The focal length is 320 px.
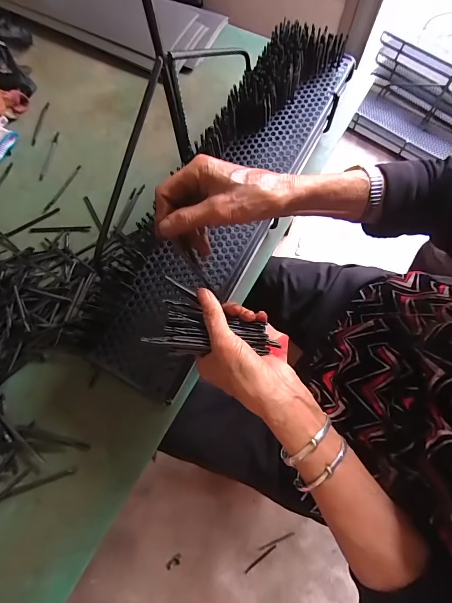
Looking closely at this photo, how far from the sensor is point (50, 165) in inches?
22.23

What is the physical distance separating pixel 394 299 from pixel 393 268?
81.9 cm

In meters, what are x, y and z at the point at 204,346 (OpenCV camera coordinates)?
(-0.021, 0.043, 0.316)

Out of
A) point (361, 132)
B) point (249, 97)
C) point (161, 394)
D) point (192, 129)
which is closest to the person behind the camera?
point (161, 394)

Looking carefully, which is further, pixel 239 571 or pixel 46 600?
pixel 239 571

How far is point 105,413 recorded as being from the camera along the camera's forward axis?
1.450 ft

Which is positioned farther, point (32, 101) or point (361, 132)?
point (361, 132)

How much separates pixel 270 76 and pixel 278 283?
1.037ft

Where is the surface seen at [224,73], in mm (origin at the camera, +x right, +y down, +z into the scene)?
(-3, -452, 600)

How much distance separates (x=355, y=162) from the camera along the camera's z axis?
1.294m

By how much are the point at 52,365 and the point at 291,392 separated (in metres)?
0.354

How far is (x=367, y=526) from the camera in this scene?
266mm

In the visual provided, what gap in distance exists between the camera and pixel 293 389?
0.286 meters

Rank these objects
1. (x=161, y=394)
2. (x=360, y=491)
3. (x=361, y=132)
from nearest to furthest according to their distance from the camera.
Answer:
(x=360, y=491), (x=161, y=394), (x=361, y=132)

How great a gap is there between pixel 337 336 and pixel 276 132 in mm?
313

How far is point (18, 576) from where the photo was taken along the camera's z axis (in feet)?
1.296

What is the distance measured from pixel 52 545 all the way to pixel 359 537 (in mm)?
361

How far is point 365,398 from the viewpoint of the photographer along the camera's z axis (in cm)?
37.2

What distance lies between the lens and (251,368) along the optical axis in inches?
11.21

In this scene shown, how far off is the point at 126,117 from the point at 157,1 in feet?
0.998

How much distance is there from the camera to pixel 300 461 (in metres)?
0.275

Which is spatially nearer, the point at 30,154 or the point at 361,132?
the point at 30,154

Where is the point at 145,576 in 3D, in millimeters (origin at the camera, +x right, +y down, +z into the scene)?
(-214, 729, 893)
